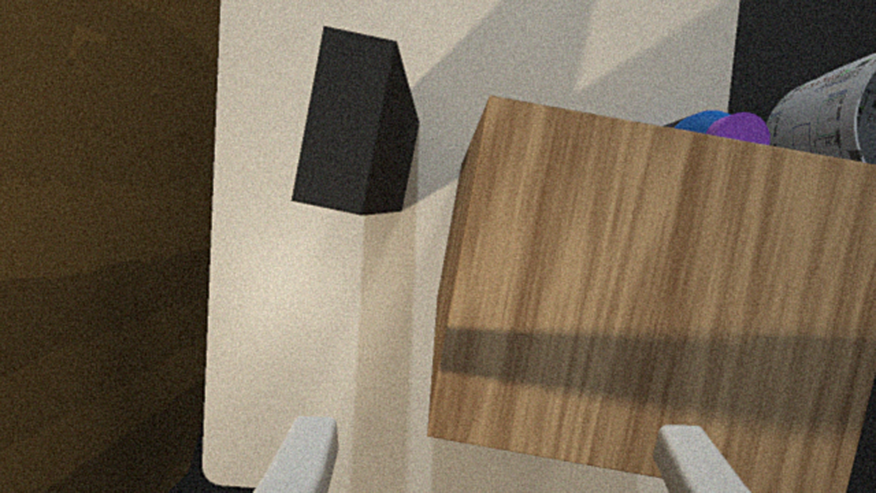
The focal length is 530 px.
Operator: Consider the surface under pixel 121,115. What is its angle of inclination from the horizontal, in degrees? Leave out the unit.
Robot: 90
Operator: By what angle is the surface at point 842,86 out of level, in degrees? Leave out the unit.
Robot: 88
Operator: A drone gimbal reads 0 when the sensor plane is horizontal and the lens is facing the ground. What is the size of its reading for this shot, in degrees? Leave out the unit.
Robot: 4
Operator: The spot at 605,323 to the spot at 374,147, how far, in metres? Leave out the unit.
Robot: 0.108
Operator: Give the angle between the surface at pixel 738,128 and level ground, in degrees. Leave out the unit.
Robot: 0
